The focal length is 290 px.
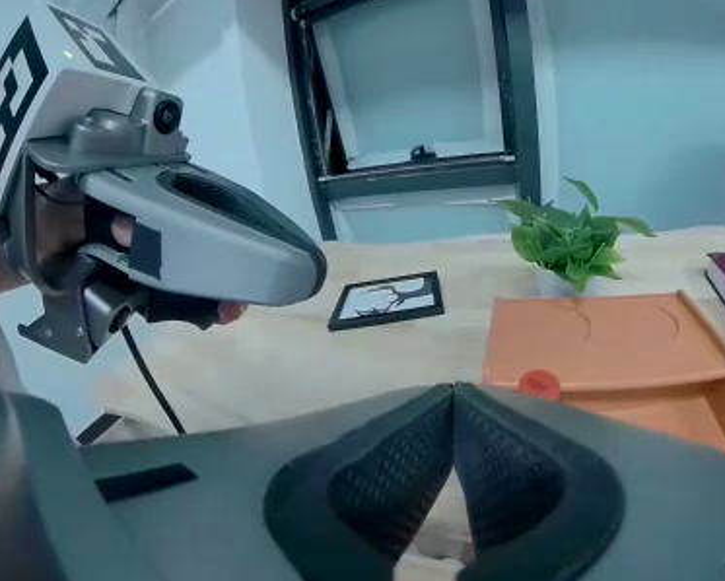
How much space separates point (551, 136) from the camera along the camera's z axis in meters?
0.792

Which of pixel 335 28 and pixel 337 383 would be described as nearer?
pixel 337 383

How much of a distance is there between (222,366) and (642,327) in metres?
0.617

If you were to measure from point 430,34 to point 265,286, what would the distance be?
1287mm

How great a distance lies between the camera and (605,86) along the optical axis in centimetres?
61.5

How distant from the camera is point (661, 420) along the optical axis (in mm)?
185

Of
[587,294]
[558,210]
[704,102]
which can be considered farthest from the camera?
[704,102]

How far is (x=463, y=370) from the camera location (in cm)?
36.7

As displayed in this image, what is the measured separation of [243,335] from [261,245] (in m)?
0.526

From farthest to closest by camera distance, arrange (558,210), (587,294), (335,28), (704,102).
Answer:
(335,28), (704,102), (558,210), (587,294)

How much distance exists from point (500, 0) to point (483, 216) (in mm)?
803

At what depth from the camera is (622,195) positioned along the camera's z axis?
75.9cm

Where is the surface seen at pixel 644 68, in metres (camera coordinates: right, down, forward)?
(0.905, -0.744, 0.506)

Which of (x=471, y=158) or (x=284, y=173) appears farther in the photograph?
(x=284, y=173)

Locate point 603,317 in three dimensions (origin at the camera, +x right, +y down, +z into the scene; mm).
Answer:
(263, 41, 258)

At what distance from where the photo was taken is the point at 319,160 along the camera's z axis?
4.127 feet

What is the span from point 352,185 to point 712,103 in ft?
4.893

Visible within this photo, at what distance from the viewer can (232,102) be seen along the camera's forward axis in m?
0.991

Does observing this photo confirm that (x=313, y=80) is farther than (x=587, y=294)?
Yes

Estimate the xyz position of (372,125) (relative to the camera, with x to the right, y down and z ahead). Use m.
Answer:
(0.011, -0.749, 1.236)

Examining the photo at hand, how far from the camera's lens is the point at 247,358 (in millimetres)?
526

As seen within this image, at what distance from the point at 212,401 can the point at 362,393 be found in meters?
0.239

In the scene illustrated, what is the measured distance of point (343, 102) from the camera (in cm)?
122.7
